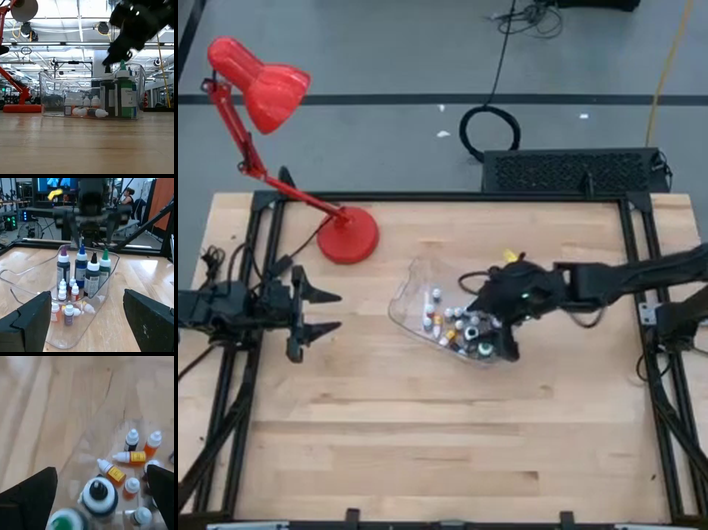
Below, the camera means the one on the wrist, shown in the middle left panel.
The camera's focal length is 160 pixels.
Input: The food coloring located at (82,272): still ahead of the fingertips after they advance 6.1 inches in the direction they face? Return a boolean.
Output: true
